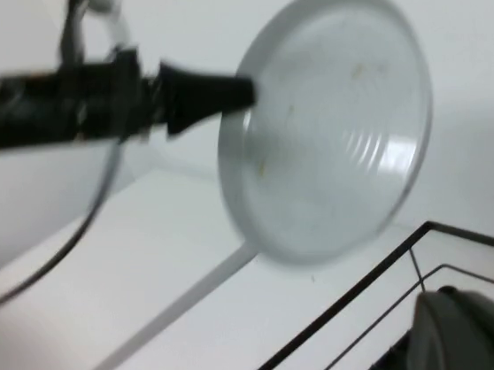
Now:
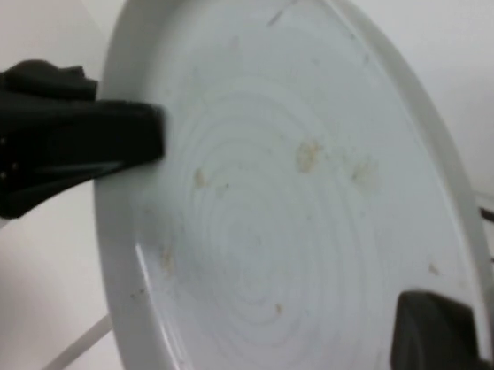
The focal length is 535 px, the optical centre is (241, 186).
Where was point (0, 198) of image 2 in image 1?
moved
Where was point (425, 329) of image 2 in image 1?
on the gripper
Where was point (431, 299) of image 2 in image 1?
on the gripper
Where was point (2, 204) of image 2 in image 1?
moved
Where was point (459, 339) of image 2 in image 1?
on the gripper
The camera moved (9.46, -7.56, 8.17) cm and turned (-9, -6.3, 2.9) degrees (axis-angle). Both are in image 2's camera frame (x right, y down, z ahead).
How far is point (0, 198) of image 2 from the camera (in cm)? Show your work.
Match in image 1: it moved, so can't triangulate
Depth by eye ≈ 22.4 cm
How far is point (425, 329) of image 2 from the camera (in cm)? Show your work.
Match in image 1: it moves with the camera, so can't triangulate
Depth by eye ≈ 9.5 cm
